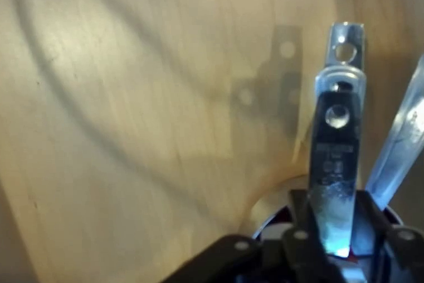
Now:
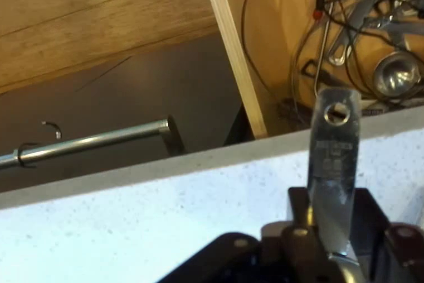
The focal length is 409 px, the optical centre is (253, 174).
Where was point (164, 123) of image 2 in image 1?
out of view
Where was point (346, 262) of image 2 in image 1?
moved
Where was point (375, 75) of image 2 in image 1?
out of view
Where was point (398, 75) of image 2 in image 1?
out of view
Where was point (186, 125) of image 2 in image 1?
out of view
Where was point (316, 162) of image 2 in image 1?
moved
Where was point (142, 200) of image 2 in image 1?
out of view
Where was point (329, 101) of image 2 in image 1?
moved
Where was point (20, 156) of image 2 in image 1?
out of view
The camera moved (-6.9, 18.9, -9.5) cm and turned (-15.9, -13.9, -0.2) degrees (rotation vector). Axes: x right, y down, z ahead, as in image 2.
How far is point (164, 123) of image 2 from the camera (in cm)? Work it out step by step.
Match in image 1: out of view, so can't triangulate
Estimated depth ≈ 36.0 cm
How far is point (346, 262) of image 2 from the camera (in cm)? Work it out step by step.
Match in image 1: it moved, so can't triangulate
Estimated depth ≈ 16.5 cm
